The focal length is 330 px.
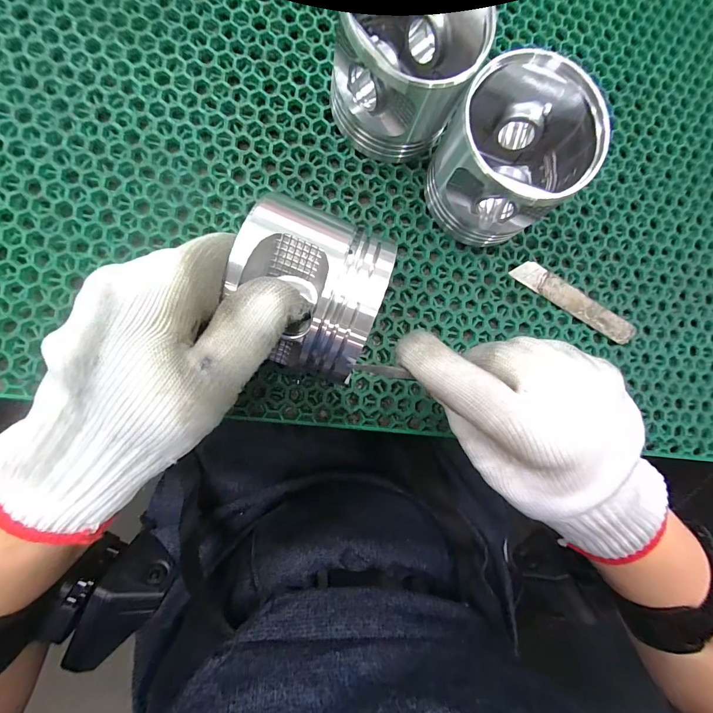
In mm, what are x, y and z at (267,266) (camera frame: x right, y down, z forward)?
(-38, -39, 143)

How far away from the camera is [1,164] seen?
194 millimetres

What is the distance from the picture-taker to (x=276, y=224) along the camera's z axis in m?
0.147

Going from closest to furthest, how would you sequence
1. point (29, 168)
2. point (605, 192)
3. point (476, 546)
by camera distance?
point (29, 168) < point (605, 192) < point (476, 546)

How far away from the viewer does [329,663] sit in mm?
172

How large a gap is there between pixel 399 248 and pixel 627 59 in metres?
0.241

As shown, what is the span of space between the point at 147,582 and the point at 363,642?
0.394 ft

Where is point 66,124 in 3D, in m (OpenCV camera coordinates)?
(-0.174, -0.139, 0.200)

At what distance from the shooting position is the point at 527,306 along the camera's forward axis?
0.789ft

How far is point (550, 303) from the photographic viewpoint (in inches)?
9.54

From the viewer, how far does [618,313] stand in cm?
25.0

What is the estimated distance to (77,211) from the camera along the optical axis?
0.200 m

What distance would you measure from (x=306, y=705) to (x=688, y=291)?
364mm

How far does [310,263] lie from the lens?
145mm

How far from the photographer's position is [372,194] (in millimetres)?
227

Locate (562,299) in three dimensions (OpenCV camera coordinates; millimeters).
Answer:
(149, -41, 241)

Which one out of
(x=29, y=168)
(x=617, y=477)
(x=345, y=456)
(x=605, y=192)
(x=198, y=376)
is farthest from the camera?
(x=345, y=456)

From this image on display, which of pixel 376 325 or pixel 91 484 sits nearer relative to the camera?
pixel 91 484

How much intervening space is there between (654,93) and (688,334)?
0.624 ft

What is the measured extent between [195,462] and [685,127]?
53.4cm

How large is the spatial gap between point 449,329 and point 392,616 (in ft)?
0.637

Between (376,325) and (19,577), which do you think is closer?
(19,577)

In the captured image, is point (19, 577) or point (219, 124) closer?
point (19, 577)
